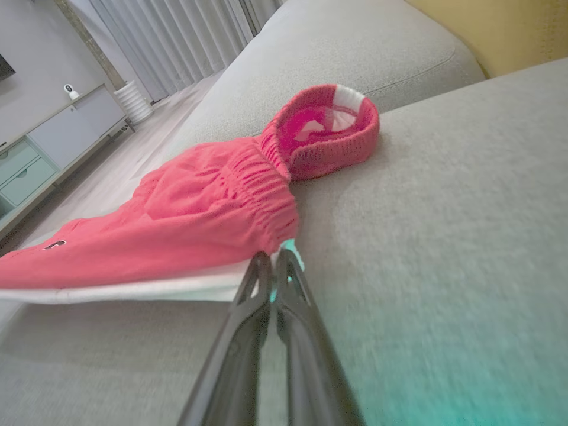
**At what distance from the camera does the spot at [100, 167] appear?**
About 94.9 in.

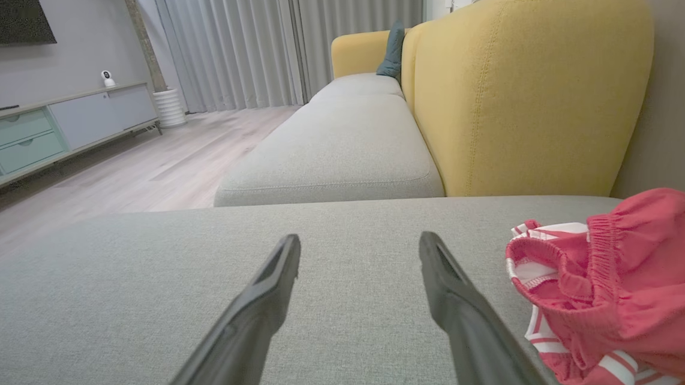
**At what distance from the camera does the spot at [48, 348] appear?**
About 11.2 in.

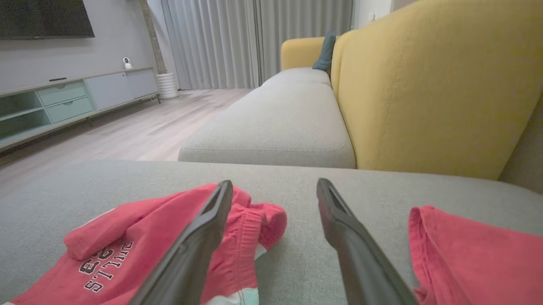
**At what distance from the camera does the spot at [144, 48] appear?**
About 118.8 in.

